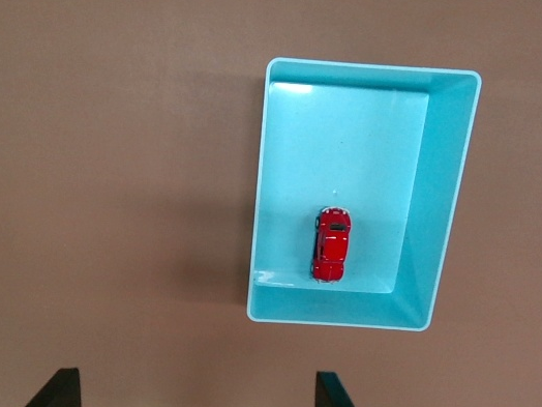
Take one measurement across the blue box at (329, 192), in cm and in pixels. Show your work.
Actual size ≈ 25.6 cm
Endpoints: (257, 187), (455, 203)
Size in the image = √((455 − 257)² + (203 − 187)²) = 199 px
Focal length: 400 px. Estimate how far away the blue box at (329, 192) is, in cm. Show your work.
Depth = focal length × actual size / size in the image = 400 × 25.6 / 199 = 51.5 cm
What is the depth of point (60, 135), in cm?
56.8
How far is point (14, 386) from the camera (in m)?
0.68
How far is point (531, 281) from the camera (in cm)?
61.0
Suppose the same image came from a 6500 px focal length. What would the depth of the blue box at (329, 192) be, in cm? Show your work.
Depth = focal length × actual size / size in the image = 6500 × 25.6 / 199 = 836.2 cm
